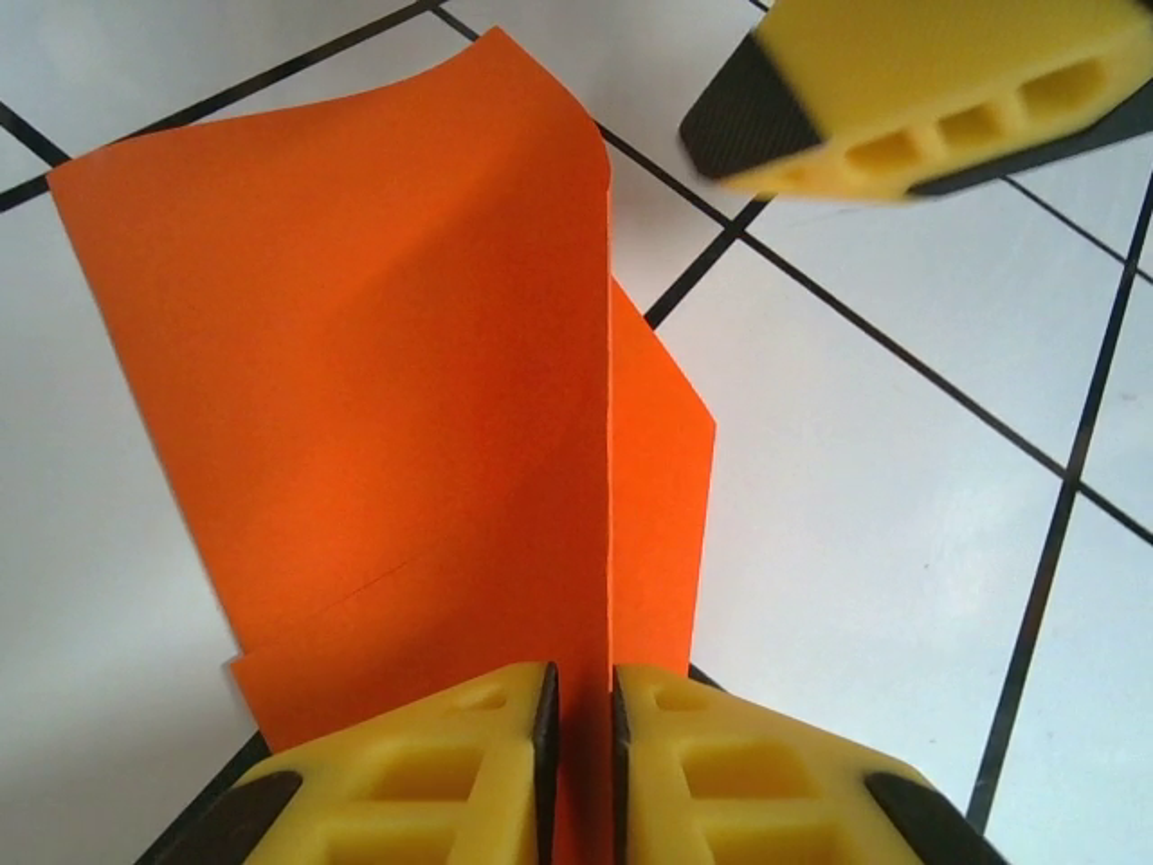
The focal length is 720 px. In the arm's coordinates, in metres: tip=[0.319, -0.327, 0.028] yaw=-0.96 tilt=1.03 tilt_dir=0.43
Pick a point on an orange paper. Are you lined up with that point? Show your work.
Orange paper: at (435, 449)
Going straight down, the gripper lands at: (547, 720)
Error right in the picture ≈ -0.021 m
Error up in the picture ≈ 0.043 m
Picture right, in the arm's axes = (cos(yaw), sin(yaw)) = (cos(-0.96), sin(-0.96)) = (0.574, -0.819)
Picture up, in the arm's axes = (-sin(yaw), cos(yaw)) = (0.819, 0.574)
Move = error right × picture right + error up × picture up = -0.021 × (0.574, -0.819) + 0.043 × (0.819, 0.574) = (0.023, 0.042) m
New position = tip + move = (0.319, -0.327) + (0.023, 0.042) = (0.342, -0.285) m
Distance to move = √(0.023² + 0.042²) = 0.048 m
Lined up (within 0.02 m)? 0.048 ≥ 0.02, so no
